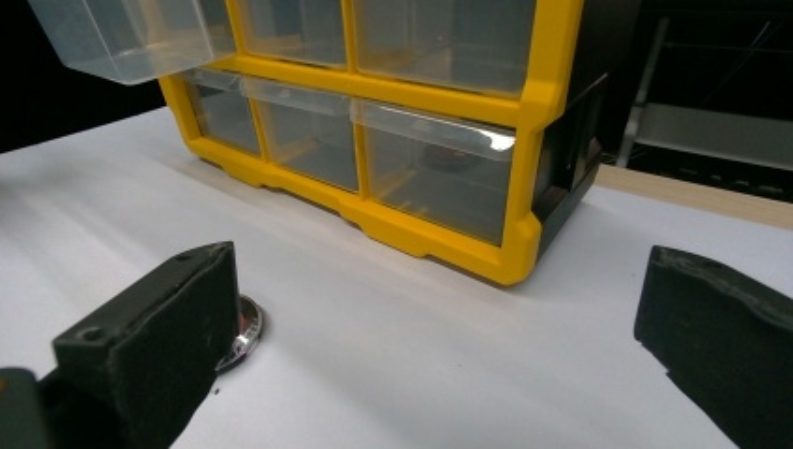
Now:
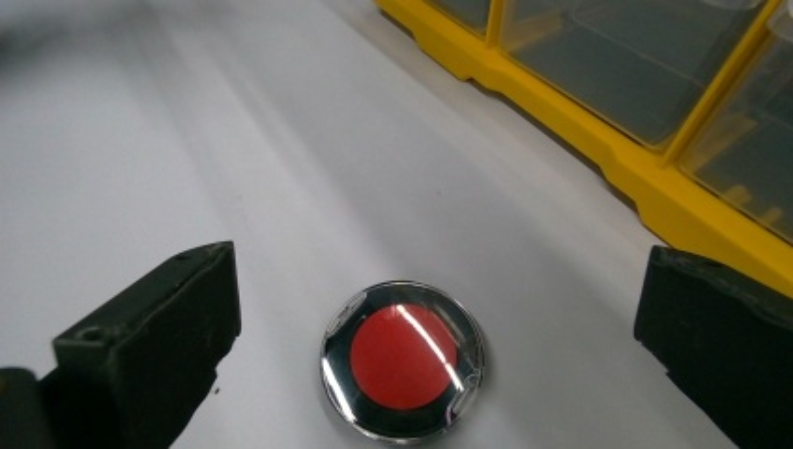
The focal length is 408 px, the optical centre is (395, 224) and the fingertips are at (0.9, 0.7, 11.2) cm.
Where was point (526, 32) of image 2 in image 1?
[291, 151]
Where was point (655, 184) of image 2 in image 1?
[362, 210]
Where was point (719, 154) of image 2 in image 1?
[394, 188]
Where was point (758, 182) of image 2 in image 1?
[415, 197]
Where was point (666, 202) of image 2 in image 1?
[372, 219]
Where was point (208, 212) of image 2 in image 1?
[58, 298]
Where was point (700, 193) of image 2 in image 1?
[386, 209]
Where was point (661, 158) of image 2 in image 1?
[360, 195]
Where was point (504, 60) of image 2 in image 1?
[276, 168]
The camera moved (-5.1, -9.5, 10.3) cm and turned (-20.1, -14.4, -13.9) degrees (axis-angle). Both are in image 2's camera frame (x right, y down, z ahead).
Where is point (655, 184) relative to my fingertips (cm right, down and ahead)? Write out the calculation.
Match in image 1: (362, 210)
Lens distortion: small
Without the rotation = (362, 210) rotated by (20.1, 14.4, 13.9) degrees = (490, 63)
Disparity in x = 490 − 655 = -165 px
Pixels from centre = 490 − 395 = 95 px
Depth = (focal length × move right − pixels from centre × move ahead) / disparity = (408 × (-5.1) − 95 × 10.3) / (-165) = (-2080.8 − 978.5) / (-165) = -3059.3 / (-165) = 18.5 cm
Right of the camera = (x − centre x) × depth / focal length = (655 − 395) × 18.5 / 408 = 11.8 cm
Down from the camera = (y − centre y) × depth / focal length = (184 − 224) × 18.5 / 408 = -1.8 cm
From the fingertips = (right, down, depth) − fingertips = (11.8, -1.8, 18.5) − (0.9, 0.7, 11.2) = (10.9, -2.5, 7.3) cm
Between the fingers? no
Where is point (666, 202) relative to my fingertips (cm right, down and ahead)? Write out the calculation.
Match in image 1: (372, 219)
Lens distortion: small
Without the rotation = (372, 219) rotated by (20.1, 14.4, 13.9) degrees = (498, 75)
Disparity in x = 498 − 666 = -168 px
Pixels from centre = 498 − 395 = 103 px
Depth = (focal length × move right − pixels from centre × move ahead) / disparity = (408 × (-5.1) − 103 × 10.3) / (-168) = (-2080.8 − 1060.9) / (-168) = -3141.7 / (-168) = 18.7 cm
Right of the camera = (x − centre x) × depth / focal length = (666 − 395) × 18.7 / 408 = 12.4 cm
Down from the camera = (y − centre y) × depth / focal length = (202 − 224) × 18.7 / 408 = -1.0 cm
From the fingertips = (right, down, depth) − fingertips = (12.4, -1.0, 18.7) − (0.9, 0.7, 11.2) = (11.5, -1.7, 7.5) cm
Between the fingers? no
